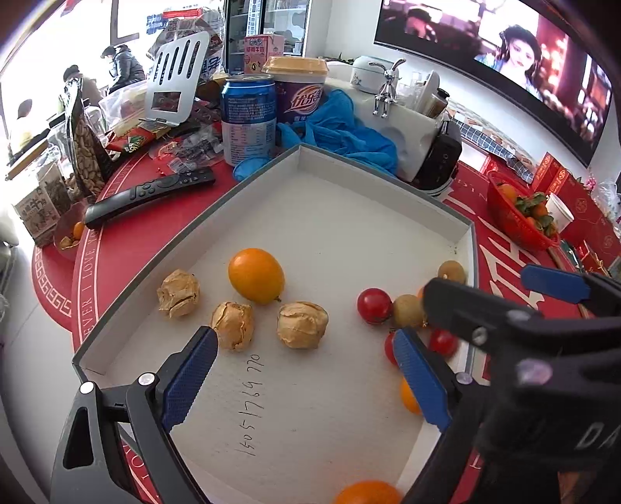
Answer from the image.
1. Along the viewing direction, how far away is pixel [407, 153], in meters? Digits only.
0.255
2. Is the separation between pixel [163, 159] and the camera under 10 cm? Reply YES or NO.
NO
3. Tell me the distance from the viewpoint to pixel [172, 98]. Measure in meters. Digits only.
0.222
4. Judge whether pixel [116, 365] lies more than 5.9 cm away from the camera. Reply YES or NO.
YES
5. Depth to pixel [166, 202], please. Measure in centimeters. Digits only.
21.6
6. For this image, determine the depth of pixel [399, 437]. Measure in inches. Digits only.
4.3
